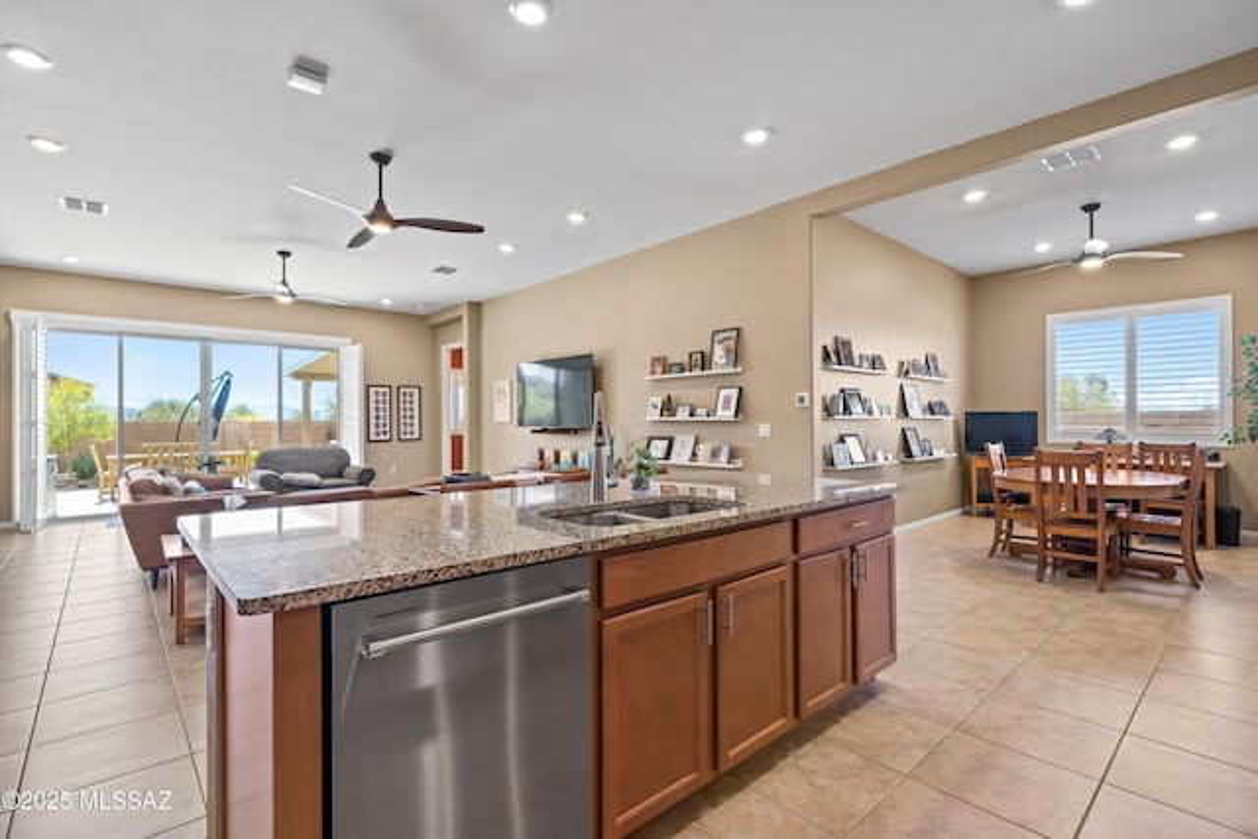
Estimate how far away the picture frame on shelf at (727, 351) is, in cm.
532.0
